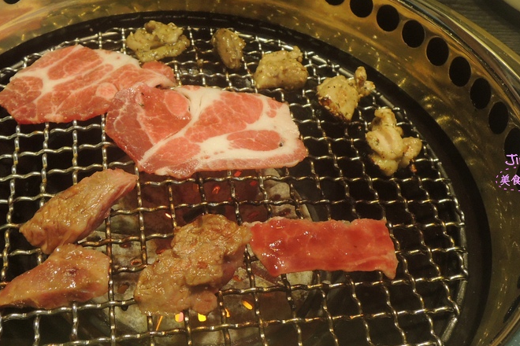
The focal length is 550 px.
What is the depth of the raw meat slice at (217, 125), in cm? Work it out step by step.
Opposite edges: (105, 129), (301, 138)
True size ≈ 11.3 cm
Apparent size = sqrt((301 - 105)^2 + (138 - 129)^2) = 196 px
Distance = focal length * true size / apparent size = 550 * 11.3 / 196 = 31.7 cm
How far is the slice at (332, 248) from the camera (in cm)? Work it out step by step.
Opposite edges: (249, 246), (394, 249)
True size ≈ 7.1 cm
Apparent size = sqrt((394 - 249)^2 + (249 - 246)^2) = 145 px
Distance = focal length * true size / apparent size = 550 * 7.1 / 145 = 26.9 cm
